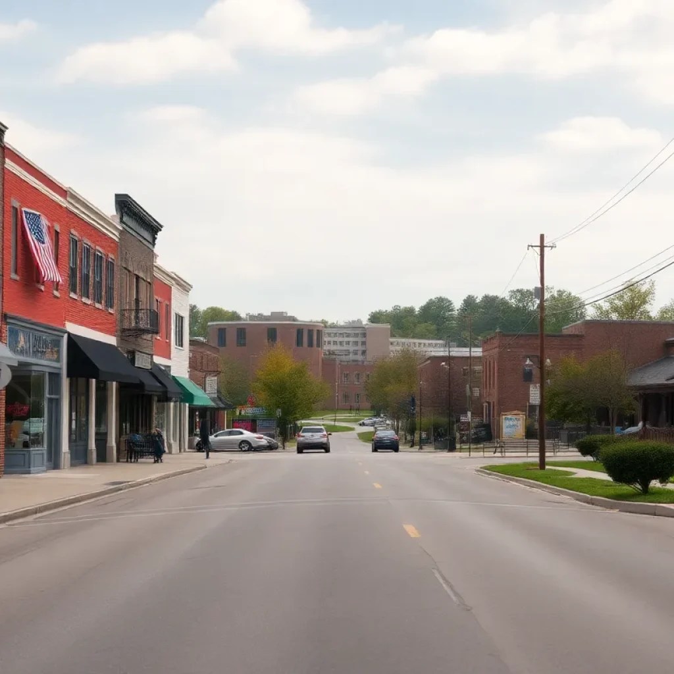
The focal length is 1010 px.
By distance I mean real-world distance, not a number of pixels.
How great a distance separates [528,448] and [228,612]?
54.7 m

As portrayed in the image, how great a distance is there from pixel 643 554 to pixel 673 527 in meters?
4.53

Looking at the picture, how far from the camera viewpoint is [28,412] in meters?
30.5

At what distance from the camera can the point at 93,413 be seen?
3709 centimetres

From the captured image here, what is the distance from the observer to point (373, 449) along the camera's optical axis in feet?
222

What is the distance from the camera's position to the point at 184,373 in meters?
57.8

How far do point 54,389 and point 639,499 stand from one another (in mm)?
19090

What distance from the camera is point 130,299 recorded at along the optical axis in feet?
142

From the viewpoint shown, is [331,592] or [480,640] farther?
[331,592]

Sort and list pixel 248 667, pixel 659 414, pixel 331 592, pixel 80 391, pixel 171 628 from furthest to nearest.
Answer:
pixel 659 414, pixel 80 391, pixel 331 592, pixel 171 628, pixel 248 667

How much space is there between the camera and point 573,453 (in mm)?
59188

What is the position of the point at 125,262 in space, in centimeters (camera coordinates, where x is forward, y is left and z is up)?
(4219, 883, 309)

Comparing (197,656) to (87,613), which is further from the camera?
(87,613)

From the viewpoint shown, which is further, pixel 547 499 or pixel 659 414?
pixel 659 414

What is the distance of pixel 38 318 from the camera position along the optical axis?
101ft

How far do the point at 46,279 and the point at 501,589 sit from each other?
906 inches

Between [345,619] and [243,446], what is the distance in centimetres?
5861

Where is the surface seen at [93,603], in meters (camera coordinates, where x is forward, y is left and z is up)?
(9.55, 2.30, -2.51)

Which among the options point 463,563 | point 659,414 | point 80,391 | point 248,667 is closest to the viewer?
point 248,667

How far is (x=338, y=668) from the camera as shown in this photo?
22.9ft

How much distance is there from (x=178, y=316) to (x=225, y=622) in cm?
4873

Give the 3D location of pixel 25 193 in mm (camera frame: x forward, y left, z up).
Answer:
(29984, 9242, 4245)

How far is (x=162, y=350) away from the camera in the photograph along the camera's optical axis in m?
51.6
